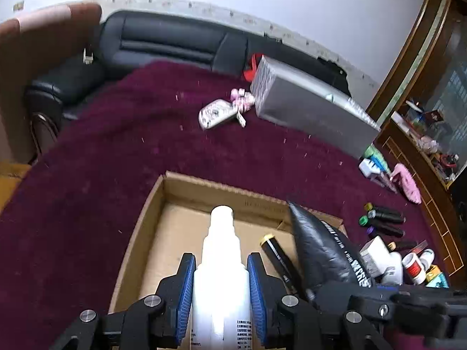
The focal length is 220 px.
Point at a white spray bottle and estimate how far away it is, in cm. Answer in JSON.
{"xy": [221, 284], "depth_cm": 8.3}
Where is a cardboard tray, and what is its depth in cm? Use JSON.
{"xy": [151, 213], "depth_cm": 16.2}
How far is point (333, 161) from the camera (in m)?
0.375
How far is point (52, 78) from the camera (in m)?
0.677
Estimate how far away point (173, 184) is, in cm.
18.4
